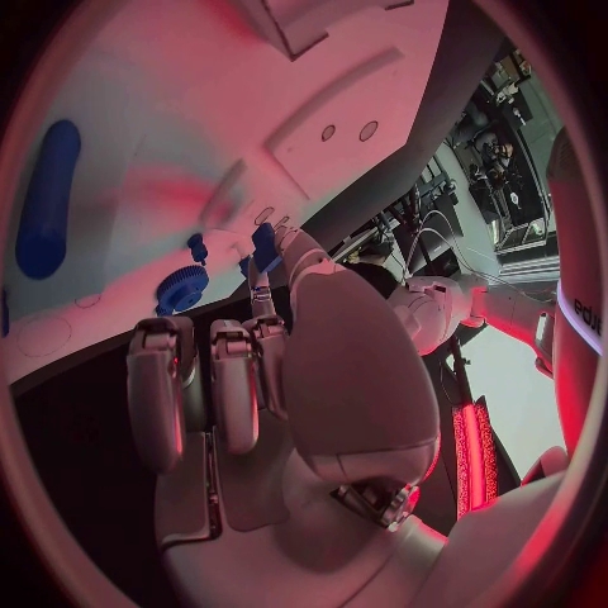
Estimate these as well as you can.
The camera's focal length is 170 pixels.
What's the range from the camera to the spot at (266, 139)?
~9.0 centimeters
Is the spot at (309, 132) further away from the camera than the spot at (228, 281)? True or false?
false
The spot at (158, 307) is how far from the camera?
~16.3 centimeters
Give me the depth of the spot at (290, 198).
~16.2 centimeters
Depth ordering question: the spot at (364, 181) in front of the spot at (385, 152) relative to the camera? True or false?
false
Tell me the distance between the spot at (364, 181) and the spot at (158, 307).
~32.9 centimeters
